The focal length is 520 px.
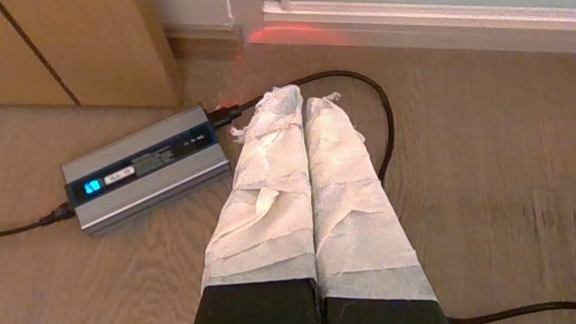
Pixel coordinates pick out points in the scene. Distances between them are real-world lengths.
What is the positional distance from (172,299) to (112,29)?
37.1cm

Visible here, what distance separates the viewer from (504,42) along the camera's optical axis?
2.764 feet

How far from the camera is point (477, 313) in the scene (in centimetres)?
71.7

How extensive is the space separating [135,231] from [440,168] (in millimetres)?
454

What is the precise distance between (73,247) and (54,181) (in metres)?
0.11

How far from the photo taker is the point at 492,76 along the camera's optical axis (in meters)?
0.84

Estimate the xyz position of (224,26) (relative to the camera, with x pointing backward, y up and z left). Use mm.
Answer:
(-811, 216, 102)

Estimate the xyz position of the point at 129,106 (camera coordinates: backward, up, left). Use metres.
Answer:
(-0.804, 0.088, 0.251)

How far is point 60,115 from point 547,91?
30.32 inches

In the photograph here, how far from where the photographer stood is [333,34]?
84.4 cm

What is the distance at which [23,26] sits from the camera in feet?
1.98

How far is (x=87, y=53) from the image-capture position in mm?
662

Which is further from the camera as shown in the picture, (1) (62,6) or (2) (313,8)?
(2) (313,8)

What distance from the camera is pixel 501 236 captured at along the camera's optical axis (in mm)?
753

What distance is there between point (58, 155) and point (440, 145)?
58.8 cm

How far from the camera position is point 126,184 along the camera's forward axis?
2.374ft

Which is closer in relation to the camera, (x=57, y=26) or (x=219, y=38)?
(x=57, y=26)

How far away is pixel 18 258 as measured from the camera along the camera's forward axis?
2.426 feet

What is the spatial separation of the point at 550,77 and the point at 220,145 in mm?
527

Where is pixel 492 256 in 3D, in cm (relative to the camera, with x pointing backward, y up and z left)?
(-74.4, -12.7, -27.7)
